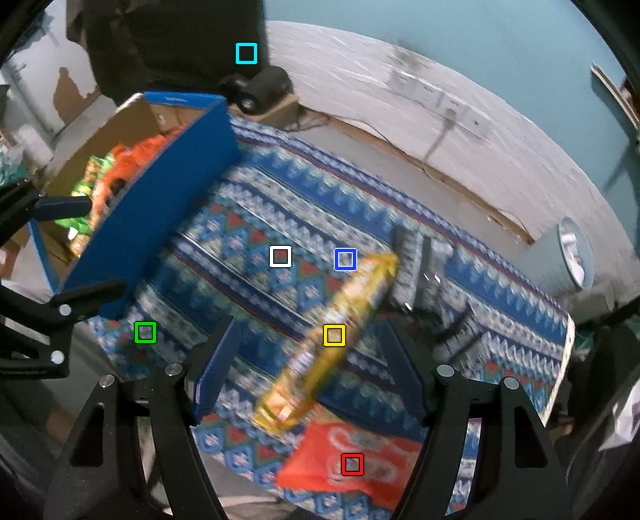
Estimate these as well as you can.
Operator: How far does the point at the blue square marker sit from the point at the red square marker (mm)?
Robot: 230
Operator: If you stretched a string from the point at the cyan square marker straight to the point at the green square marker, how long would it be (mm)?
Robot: 934
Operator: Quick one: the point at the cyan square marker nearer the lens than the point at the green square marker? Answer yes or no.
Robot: No.
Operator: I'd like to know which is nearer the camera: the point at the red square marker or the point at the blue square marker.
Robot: point at the red square marker
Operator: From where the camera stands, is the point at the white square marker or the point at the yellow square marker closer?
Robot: point at the yellow square marker
